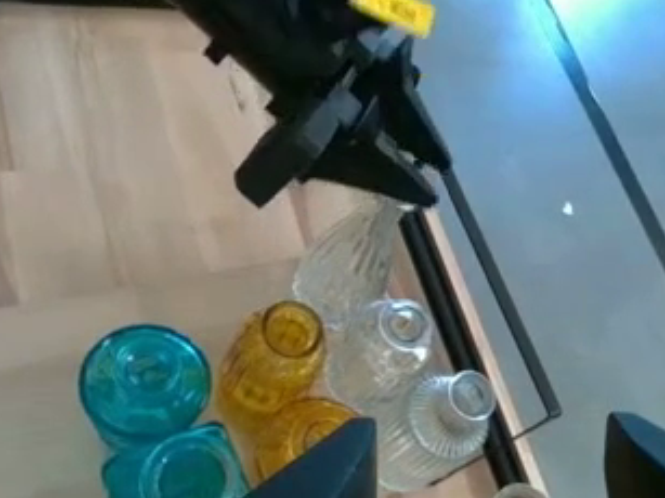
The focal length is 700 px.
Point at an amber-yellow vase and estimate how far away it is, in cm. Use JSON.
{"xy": [271, 367], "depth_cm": 40.5}
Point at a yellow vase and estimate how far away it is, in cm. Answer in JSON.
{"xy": [310, 418], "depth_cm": 40.3}
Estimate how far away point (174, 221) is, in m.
0.576
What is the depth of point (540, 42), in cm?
225.6
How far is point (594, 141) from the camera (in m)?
2.152
